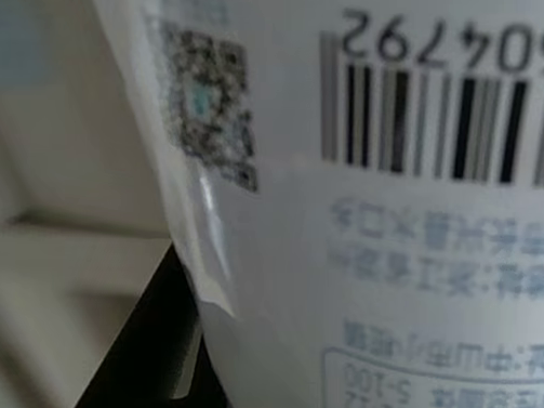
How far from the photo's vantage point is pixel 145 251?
0.488m

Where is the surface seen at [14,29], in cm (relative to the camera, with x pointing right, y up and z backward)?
(-15.4, 10.4, -44.5)

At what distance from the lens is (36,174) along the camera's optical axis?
1.748ft

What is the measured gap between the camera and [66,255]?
1.832ft

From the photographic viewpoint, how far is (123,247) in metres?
0.505

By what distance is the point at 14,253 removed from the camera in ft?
1.982

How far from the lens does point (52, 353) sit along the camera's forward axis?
30.01 inches

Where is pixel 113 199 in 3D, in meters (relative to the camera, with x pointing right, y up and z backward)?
(-0.105, 0.002, -0.484)

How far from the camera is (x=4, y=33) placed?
17.89 inches

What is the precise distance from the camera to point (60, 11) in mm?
403

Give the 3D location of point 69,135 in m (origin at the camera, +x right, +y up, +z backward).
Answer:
(-0.129, 0.043, -0.473)

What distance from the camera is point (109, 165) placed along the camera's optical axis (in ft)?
1.513
